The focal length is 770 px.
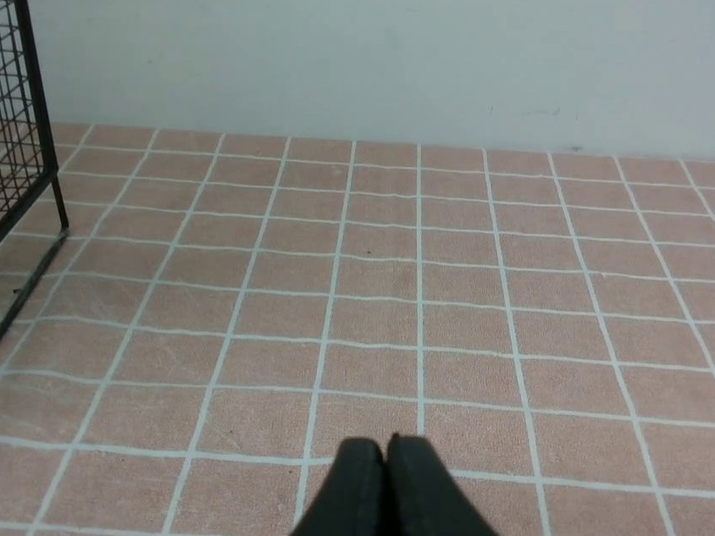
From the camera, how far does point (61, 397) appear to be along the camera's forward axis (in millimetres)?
351

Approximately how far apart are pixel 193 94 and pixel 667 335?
1.233ft

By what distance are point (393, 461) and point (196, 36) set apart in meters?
0.509

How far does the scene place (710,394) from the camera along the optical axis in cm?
37.7

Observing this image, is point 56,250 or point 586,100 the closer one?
point 56,250

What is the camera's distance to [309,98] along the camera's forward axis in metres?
0.583

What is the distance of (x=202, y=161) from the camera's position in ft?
1.830

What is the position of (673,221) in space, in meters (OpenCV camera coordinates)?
(0.212, -0.031, 0.518)

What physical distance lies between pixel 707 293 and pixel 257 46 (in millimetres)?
346

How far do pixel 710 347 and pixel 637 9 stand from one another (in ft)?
0.838

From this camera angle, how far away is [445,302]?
429mm

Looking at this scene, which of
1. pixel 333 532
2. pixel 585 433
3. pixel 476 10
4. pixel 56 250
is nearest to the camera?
pixel 333 532

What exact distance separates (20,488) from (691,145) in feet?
1.697

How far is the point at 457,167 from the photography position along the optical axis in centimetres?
57.1

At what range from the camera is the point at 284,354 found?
1.264ft

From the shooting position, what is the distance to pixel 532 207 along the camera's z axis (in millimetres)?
527

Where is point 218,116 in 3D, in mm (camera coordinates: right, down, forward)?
(-107, -116, 594)

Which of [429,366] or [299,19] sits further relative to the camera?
[299,19]

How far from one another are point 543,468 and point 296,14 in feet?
1.194

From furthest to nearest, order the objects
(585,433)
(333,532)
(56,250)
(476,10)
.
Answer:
1. (476,10)
2. (56,250)
3. (585,433)
4. (333,532)

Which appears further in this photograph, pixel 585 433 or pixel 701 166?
pixel 701 166

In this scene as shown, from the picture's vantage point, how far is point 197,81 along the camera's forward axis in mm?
578

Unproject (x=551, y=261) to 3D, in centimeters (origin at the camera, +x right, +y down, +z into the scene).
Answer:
(11.9, -0.4, 47.1)
